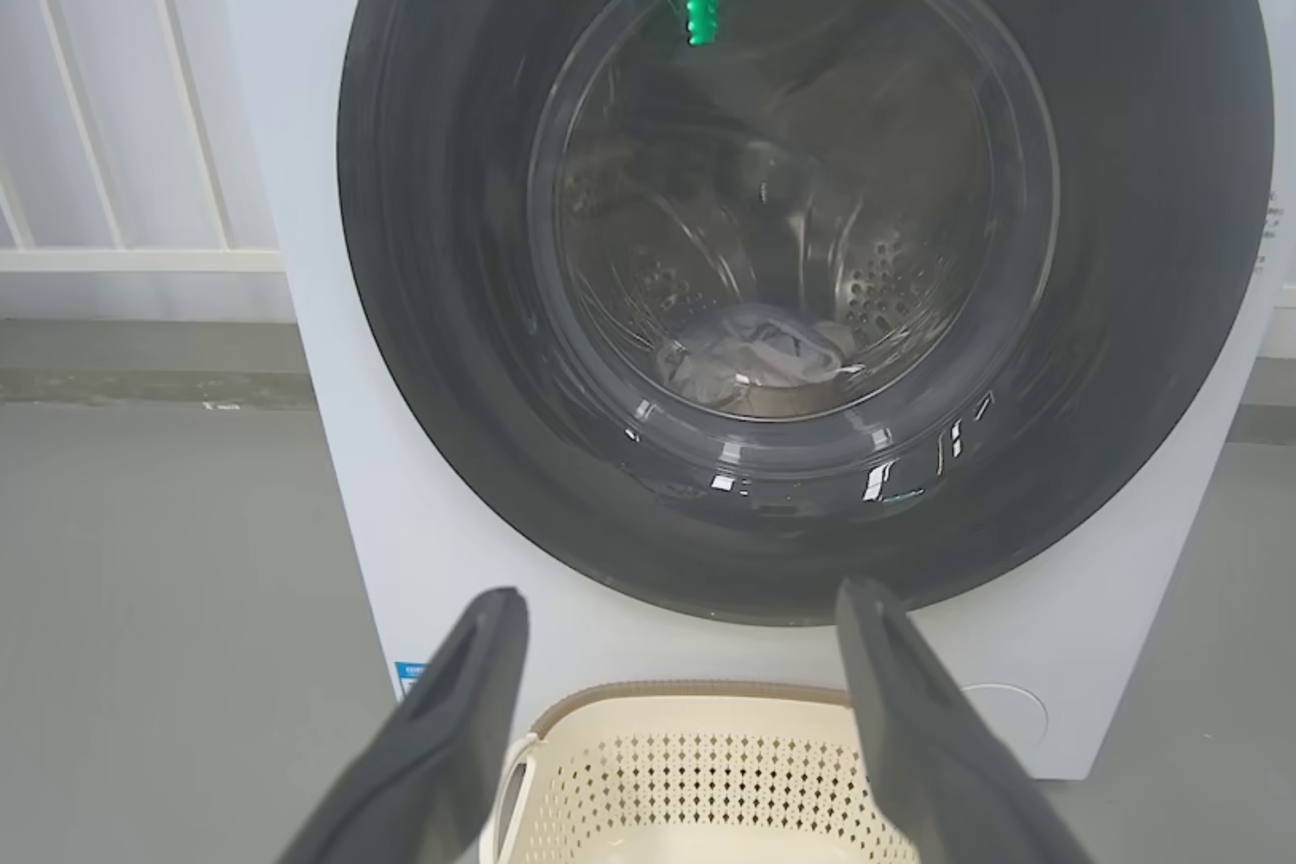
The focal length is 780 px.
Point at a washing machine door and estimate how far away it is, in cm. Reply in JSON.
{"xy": [451, 228], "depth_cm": 41.7}
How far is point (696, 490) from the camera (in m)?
0.486
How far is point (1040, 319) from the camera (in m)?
0.428
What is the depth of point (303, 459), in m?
1.069
